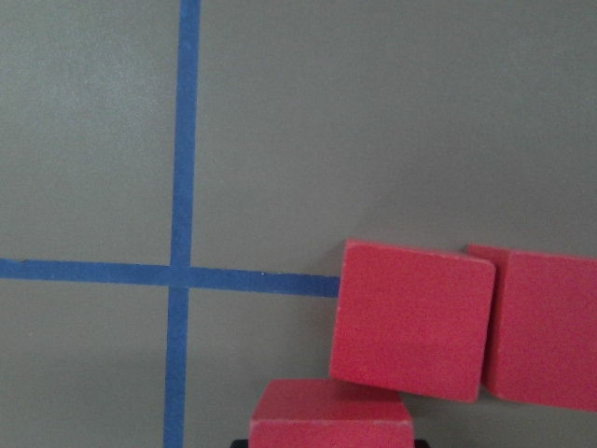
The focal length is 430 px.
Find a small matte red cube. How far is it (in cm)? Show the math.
Position in the image: (299, 413)
Opposite edges: (254, 413), (408, 413)
Apparent size = 408 − 254 = 154 px
True size ≈ 5.1 cm
Distance = focal length × true size / apparent size = 430 × 5.1 / 154 = 14.2 cm
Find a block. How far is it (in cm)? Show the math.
Position in the image: (413, 313)
Opposite edges: (337, 310), (486, 330)
Apparent size = √((486 − 337)² + (330 − 310)²) = 150 px
True size ≈ 5.0 cm
Distance = focal length × true size / apparent size = 430 × 5.0 / 150 = 14.3 cm
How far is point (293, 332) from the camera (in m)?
0.203
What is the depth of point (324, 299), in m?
0.201
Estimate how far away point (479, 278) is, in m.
0.145
